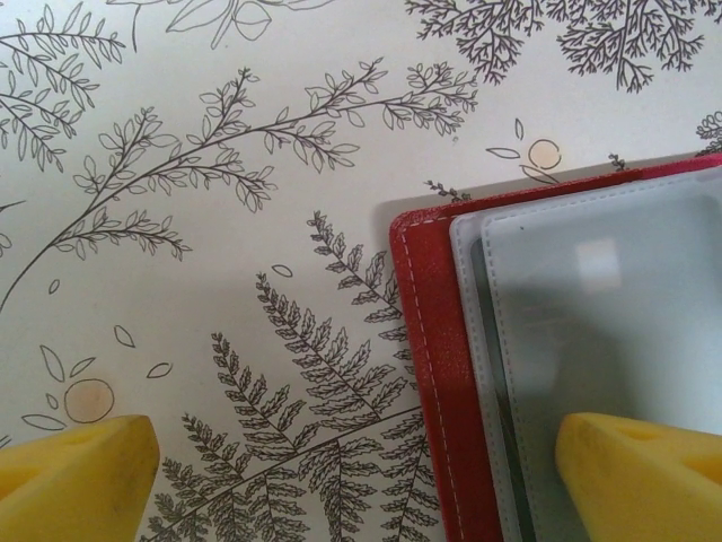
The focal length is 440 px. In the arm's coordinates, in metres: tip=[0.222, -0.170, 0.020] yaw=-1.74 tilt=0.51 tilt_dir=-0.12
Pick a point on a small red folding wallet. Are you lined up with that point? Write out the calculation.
Small red folding wallet: pixel (467, 463)
Where the gripper would land: (374, 419)
Error right in the image ≈ 0.021 m
Error up in the image ≈ -0.010 m
Image right, in the arm's axes = (cos(yaw), sin(yaw)) = (cos(-1.74), sin(-1.74)) = (-0.168, -0.986)
Image up, in the arm's axes = (-sin(yaw), cos(yaw)) = (0.986, -0.168)
Move = error right × image right + error up × image up = 0.021 × (-0.168, -0.986) + (-0.010) × (0.986, -0.168) = (-0.013, -0.019) m
New position = tip + move = (0.222, -0.170) + (-0.013, -0.019) = (0.209, -0.189) m
Distance to move = √((-0.013)² + (-0.019)²) = 0.023 m
Lined up (within 0.02 m)? 0.023 ≥ 0.02, so no
